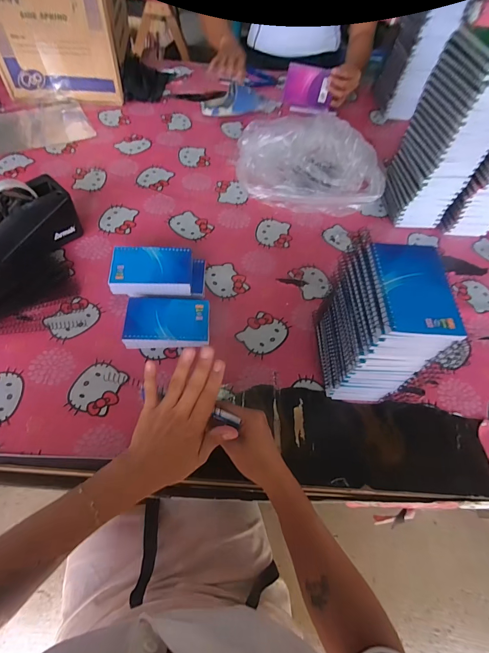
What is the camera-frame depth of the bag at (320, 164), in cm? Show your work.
Edge pixels: (236, 168), (383, 169)
Physical size across the view ≈ 31.8 cm
Size in the image = √((383 − 236)² + (169 − 168)²) = 147 px
Focal length ≈ 330 px
Depth = focal length × physical size ÷ size in the image = 330 × 31.8 ÷ 147 = 71.4 cm
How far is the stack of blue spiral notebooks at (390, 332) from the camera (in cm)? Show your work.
Edge pixels: (378, 242), (378, 402)
Physical size across the view ≈ 22.1 cm
Size in the image = 402 − 242 = 160 px
Depth = focal length × physical size ÷ size in the image = 330 × 22.1 ÷ 160 = 45.6 cm
